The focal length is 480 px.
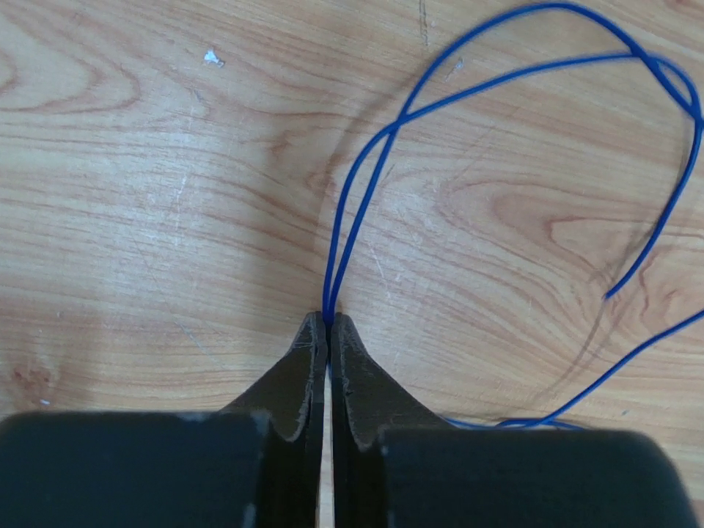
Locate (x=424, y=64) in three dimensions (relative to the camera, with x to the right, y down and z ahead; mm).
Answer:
(19, -54, 129)

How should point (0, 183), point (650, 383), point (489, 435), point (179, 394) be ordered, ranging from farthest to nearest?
1. point (650, 383)
2. point (179, 394)
3. point (0, 183)
4. point (489, 435)

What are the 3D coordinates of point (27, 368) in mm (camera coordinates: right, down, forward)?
(-102, 33, 143)

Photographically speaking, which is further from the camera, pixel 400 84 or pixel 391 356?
pixel 391 356

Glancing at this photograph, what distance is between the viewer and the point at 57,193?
126mm

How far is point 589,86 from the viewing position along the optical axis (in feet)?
0.452

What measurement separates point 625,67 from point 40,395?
0.203m

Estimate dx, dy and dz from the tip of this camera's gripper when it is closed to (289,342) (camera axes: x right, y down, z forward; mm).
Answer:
(-13, 5, 5)

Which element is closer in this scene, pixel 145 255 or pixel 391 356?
pixel 145 255

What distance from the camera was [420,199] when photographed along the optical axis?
14.3 cm

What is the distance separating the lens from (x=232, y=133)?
127 millimetres

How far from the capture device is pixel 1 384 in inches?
5.66

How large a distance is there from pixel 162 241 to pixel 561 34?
0.410 feet

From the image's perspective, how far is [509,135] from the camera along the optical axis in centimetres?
13.9

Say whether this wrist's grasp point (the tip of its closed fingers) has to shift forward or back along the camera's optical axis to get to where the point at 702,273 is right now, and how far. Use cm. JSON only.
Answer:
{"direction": "forward", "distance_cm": 1.9}

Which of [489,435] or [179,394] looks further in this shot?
[179,394]

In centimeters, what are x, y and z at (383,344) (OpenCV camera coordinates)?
(1.0, 2.7, 16.0)

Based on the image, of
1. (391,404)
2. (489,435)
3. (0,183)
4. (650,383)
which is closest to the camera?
(489,435)

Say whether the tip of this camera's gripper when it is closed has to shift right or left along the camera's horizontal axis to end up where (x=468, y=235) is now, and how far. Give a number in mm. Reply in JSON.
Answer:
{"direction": "right", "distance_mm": 43}

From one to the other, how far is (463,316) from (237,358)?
0.076 m

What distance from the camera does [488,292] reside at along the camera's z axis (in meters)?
0.158

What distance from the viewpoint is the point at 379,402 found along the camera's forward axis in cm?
8.2

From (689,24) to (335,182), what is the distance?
10.8 cm

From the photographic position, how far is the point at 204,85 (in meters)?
0.122

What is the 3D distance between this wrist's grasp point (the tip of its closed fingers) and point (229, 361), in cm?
3.5

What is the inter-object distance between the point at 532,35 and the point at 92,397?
17.1cm

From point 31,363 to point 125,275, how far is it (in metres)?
0.043
